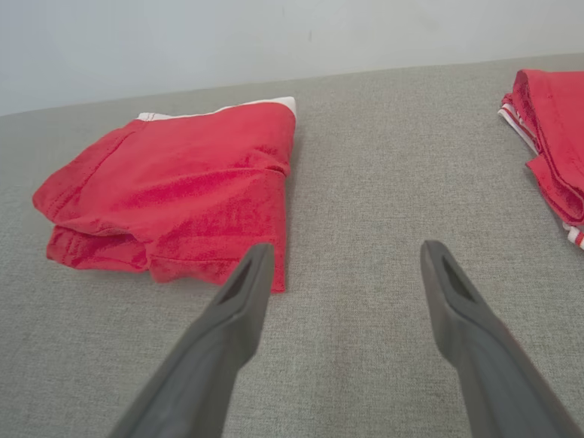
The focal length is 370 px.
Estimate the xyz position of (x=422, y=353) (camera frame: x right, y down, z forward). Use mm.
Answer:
(69, 71, 182)

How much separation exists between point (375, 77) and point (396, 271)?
27.7cm

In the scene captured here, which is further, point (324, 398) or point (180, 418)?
point (324, 398)

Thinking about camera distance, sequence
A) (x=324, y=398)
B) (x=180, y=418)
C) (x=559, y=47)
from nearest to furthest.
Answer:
(x=180, y=418) → (x=324, y=398) → (x=559, y=47)

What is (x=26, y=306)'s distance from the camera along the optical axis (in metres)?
0.283

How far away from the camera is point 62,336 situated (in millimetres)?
258

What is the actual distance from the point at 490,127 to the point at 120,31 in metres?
0.605

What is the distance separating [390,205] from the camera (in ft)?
0.830

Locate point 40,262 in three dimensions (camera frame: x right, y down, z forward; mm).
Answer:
(-188, 34, 309)

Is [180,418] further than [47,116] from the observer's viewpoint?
No

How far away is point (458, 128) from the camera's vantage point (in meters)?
0.297

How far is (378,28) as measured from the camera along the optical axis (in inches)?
21.39

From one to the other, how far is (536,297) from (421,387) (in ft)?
0.273

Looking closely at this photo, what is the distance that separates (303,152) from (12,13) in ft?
2.081

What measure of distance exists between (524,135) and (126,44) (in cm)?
63.3

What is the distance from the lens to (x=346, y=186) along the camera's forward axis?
0.913 feet

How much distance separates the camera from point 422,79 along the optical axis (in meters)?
0.384

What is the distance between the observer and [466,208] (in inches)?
9.24

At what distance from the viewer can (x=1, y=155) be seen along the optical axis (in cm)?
47.3

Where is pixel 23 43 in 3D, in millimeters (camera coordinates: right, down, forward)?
(-446, -295, 704)

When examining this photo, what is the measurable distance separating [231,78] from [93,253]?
0.478m

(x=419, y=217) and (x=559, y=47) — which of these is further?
(x=559, y=47)

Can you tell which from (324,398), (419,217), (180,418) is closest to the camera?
(180,418)
